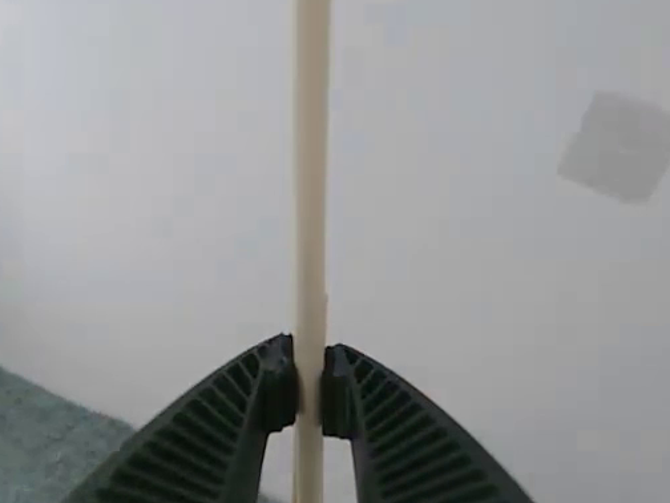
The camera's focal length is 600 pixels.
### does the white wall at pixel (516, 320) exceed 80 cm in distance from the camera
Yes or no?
no

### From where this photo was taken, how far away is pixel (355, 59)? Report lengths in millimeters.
about 412 mm

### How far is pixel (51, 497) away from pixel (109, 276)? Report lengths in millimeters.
about 182 mm

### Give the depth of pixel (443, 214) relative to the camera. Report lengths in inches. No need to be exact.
about 17 in

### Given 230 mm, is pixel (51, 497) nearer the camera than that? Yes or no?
no

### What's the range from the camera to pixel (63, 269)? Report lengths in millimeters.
about 562 mm

